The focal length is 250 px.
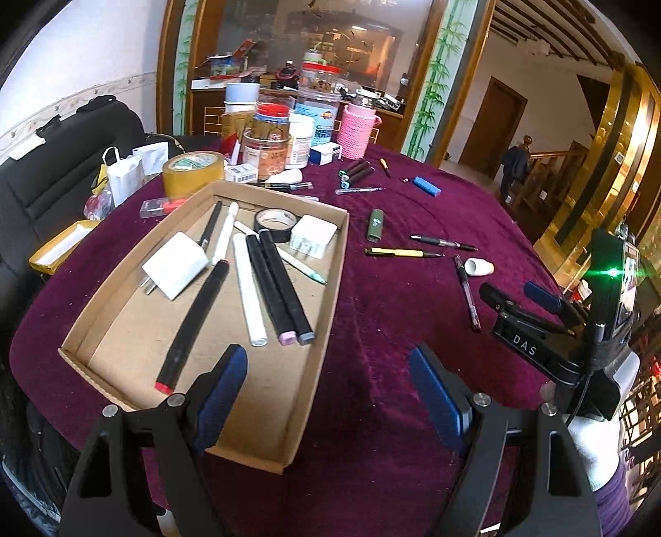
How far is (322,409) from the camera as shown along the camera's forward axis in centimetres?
18.2

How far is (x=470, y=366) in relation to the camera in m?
0.237

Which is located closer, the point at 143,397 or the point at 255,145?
the point at 143,397

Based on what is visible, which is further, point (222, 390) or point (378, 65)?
point (378, 65)

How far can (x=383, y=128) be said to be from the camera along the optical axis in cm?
113.8

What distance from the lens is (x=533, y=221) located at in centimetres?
233.5

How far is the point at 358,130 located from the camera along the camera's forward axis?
530mm

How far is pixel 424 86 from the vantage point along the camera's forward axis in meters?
1.041

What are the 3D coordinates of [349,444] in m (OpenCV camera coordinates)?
(0.015, 0.128, 0.165)

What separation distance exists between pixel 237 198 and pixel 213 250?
10.2cm

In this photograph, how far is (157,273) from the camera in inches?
7.82

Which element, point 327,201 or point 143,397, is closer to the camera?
point 143,397

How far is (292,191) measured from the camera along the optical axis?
0.413m

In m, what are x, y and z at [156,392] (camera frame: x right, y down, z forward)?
(-0.137, 0.092, 0.152)

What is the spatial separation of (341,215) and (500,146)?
17.669 feet

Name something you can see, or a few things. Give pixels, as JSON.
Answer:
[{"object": "cardboard box", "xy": [326, 297]}]

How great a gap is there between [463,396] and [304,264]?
23.5 cm

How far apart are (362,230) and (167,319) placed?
0.286m
